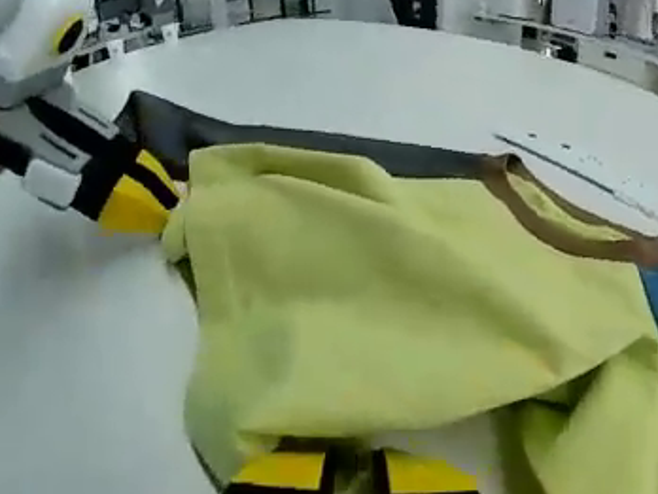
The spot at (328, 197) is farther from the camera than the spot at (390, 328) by 43 mm.
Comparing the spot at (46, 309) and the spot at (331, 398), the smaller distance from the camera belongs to the spot at (331, 398).
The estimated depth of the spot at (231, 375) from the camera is 138 mm.
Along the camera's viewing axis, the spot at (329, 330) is 132 mm out.
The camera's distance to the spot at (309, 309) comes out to 144 mm.
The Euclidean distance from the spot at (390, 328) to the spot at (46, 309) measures 189 mm.
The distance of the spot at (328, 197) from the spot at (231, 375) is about 84 mm.
